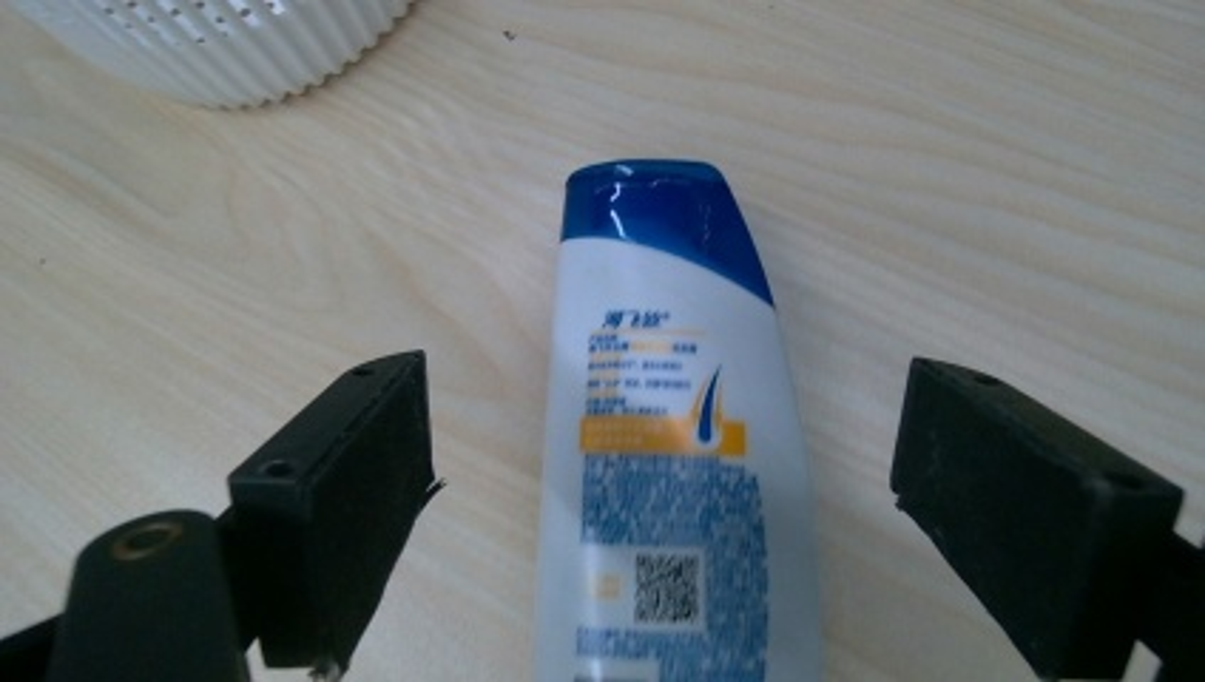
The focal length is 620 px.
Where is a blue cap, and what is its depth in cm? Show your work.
Pixel: (657, 206)
Edge pixels: (570, 181), (752, 239)
Apparent size = sqrt((752 - 570)^2 + (239 - 181)^2) = 191 px
True size: about 4.6 cm
Distance from the camera = focal length * true size / apparent size = 620 * 4.6 / 191 = 14.9 cm
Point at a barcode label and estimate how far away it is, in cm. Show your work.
Pixel: (666, 572)
Edge pixels: (667, 555), (667, 623)
Apparent size = 623 - 555 = 68 px
True size: about 1.2 cm
Distance from the camera = focal length * true size / apparent size = 620 * 1.2 / 68 = 10.9 cm
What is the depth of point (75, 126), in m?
0.21
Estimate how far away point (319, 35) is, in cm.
18.7
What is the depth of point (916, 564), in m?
0.15
